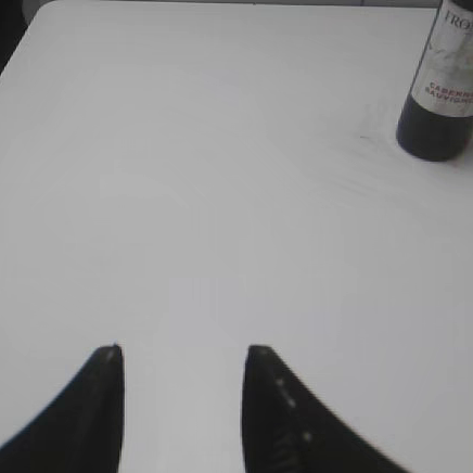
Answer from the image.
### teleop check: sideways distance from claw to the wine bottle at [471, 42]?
From here, 20.2 cm to the right.

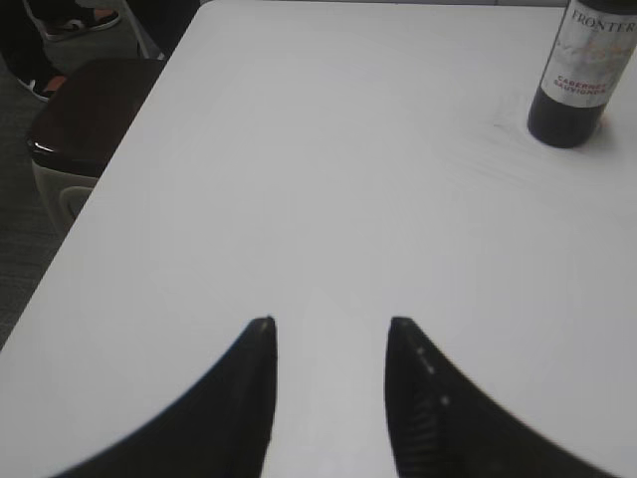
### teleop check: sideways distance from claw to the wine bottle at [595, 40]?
From here, 20.2 cm to the right.

